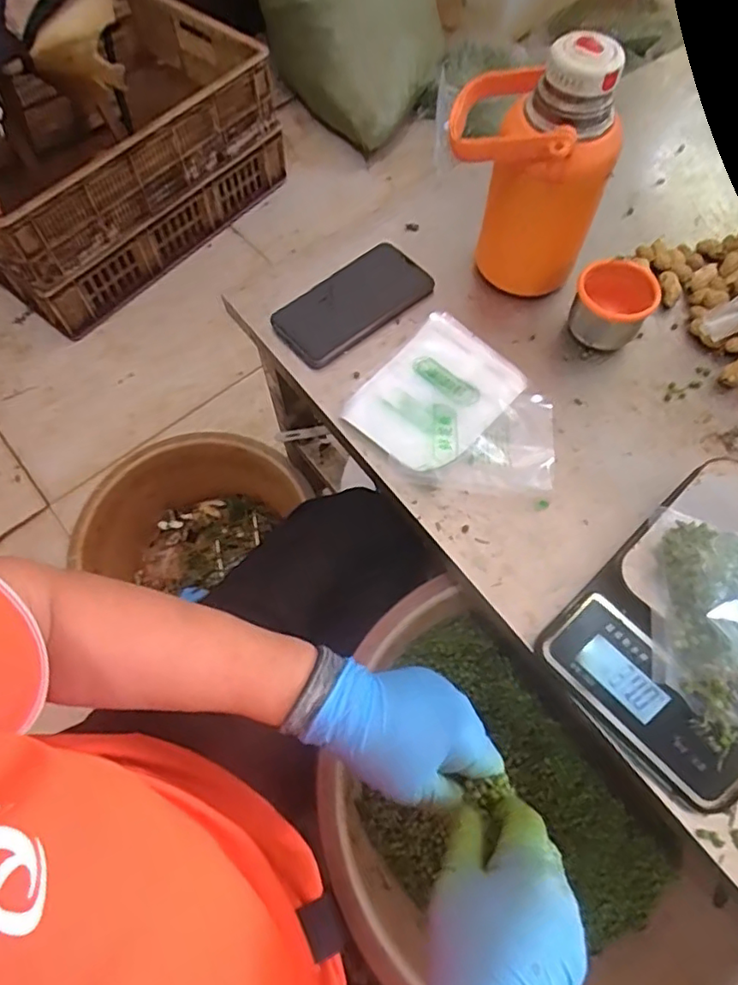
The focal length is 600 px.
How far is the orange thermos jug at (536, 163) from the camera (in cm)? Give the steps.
Edge pixels: (559, 37), (552, 293)
Real span across the view ≈ 22.5 cm
Apparent span = √((559 - 552)² + (293 - 37)²) = 256 px
Depth = focal length × real span / apparent span = 600 × 22.5 / 256 = 52.7 cm
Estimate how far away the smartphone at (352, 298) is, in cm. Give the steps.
Edge pixels: (289, 348), (415, 263)
Real span across the view ≈ 14.8 cm
Apparent span = √((415 - 289)² + (348 - 263)²) = 152 px
Depth = focal length × real span / apparent span = 600 × 14.8 / 152 = 58.4 cm
